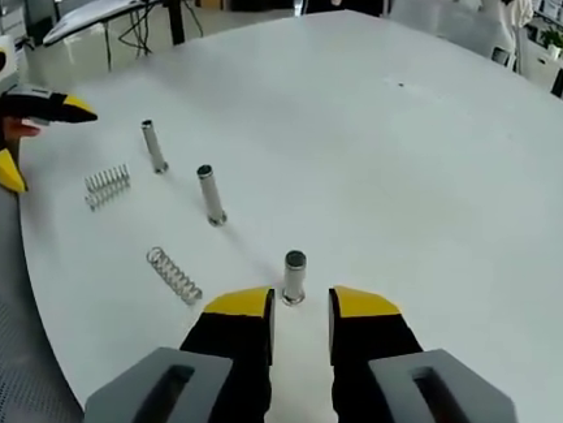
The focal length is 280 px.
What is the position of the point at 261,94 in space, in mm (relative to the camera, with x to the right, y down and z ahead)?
(-30, -171, 379)

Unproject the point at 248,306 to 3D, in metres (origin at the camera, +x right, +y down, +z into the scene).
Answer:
(-0.012, 0.034, 0.094)

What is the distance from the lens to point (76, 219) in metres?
0.23

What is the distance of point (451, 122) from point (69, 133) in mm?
593

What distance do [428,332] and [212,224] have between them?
19.3 centimetres

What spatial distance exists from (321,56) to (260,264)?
0.47 meters

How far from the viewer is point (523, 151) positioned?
31.3 centimetres

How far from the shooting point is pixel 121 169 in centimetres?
26.7

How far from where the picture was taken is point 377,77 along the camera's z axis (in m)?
0.44

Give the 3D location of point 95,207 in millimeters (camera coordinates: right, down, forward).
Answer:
(-190, 3, 237)

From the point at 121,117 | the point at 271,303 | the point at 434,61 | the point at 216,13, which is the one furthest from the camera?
the point at 216,13

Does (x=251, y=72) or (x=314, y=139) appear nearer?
(x=314, y=139)

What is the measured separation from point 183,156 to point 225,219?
0.10 metres

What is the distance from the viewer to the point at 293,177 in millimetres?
268

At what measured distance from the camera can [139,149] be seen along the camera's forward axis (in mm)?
295

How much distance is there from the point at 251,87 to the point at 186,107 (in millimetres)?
106

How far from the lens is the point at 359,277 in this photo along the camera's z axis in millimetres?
201

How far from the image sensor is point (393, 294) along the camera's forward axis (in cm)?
19.1

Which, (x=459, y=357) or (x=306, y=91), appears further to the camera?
(x=306, y=91)

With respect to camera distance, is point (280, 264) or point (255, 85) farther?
point (255, 85)

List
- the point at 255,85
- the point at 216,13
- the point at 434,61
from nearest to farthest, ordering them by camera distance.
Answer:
the point at 255,85 → the point at 434,61 → the point at 216,13

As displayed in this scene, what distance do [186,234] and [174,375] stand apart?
0.575ft

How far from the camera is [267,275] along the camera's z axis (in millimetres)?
203
